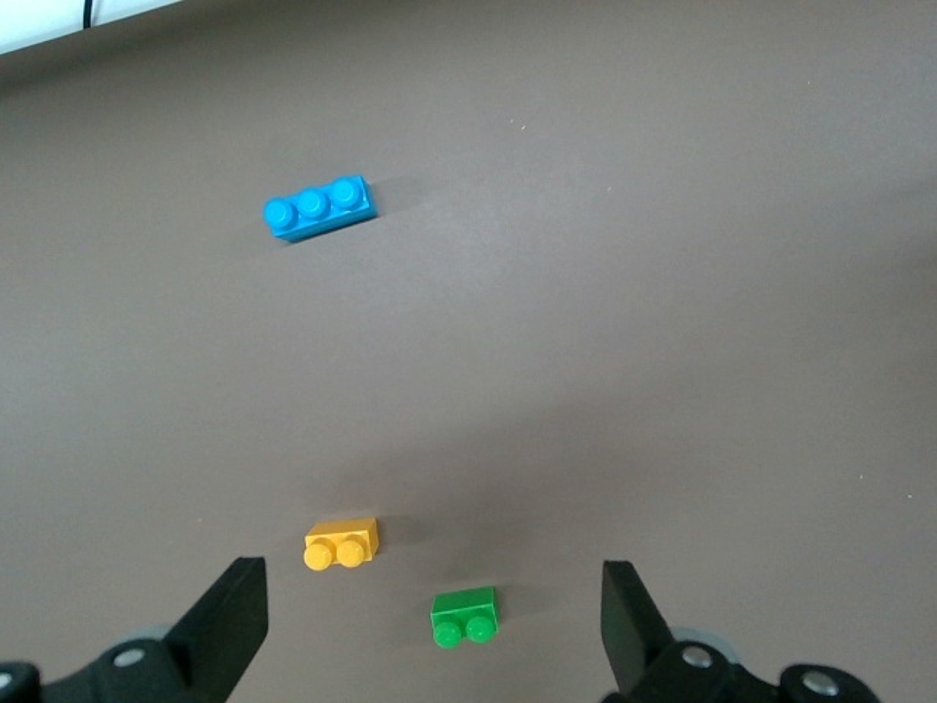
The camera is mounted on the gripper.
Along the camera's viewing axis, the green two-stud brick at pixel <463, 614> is 547 millimeters out.
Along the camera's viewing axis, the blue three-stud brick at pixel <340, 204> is 519 millimeters out.
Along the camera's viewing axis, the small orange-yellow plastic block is 531 millimeters out.
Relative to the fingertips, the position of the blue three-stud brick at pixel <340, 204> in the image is higher.
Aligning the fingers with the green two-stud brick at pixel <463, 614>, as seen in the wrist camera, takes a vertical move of 219 millimeters down.
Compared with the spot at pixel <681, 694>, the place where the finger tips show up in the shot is higher.
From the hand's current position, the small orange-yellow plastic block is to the left.
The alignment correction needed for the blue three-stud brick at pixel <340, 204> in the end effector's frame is 112 millimeters left and 171 millimeters up.
